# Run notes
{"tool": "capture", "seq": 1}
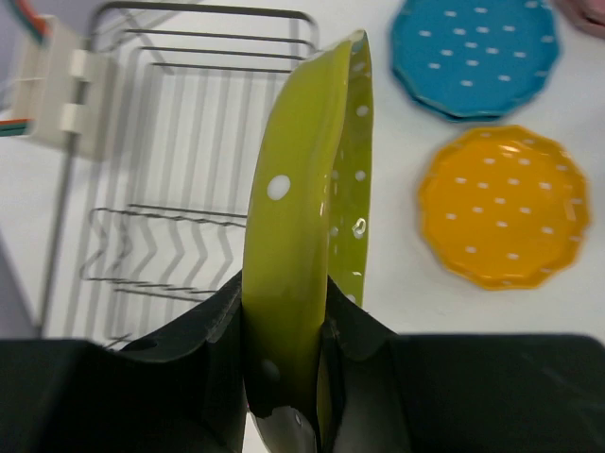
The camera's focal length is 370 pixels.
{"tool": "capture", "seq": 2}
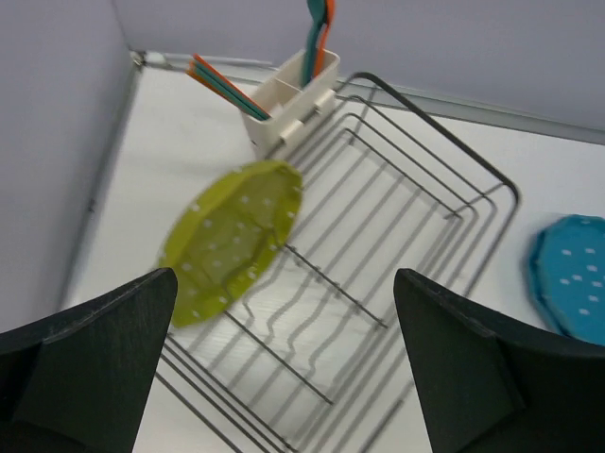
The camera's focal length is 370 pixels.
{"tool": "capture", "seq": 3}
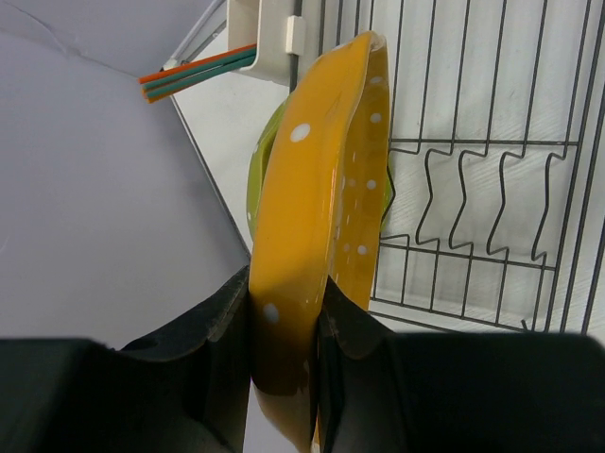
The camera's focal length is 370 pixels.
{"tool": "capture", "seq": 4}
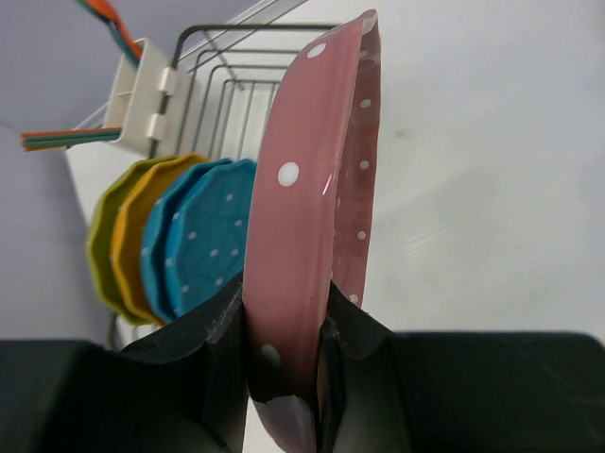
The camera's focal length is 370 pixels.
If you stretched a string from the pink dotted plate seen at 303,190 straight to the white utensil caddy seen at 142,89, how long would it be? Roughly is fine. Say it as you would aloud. Forty centimetres
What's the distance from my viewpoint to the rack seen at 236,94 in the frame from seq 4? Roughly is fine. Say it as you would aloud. Fifty-four centimetres
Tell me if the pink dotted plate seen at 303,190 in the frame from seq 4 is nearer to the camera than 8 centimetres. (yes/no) No
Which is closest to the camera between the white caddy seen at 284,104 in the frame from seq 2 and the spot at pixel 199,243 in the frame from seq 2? The spot at pixel 199,243 in the frame from seq 2
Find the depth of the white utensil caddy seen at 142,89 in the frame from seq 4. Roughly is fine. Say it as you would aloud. Forty-two centimetres
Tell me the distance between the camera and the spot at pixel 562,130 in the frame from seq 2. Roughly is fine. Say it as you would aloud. Sixty-one centimetres
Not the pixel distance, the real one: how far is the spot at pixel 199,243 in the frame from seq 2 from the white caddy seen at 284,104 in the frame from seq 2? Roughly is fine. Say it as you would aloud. Nineteen centimetres
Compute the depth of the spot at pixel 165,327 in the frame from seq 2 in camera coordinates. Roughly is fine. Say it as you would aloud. Fourteen centimetres
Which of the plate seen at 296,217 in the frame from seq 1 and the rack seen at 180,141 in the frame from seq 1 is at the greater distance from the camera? The rack
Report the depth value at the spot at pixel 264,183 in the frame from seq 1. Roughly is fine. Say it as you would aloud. Ten centimetres
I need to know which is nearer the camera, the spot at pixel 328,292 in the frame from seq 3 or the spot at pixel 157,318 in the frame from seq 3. The spot at pixel 328,292 in the frame from seq 3
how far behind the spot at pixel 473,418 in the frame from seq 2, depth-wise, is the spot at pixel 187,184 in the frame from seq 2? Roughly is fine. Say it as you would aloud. Forty-one centimetres
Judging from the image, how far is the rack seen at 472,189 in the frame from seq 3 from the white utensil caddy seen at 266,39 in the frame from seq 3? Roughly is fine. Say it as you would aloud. Twenty-four centimetres
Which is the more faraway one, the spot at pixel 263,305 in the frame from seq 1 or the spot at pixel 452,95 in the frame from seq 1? The spot at pixel 452,95 in the frame from seq 1
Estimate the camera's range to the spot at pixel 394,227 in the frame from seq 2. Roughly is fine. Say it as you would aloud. Fifty-one centimetres
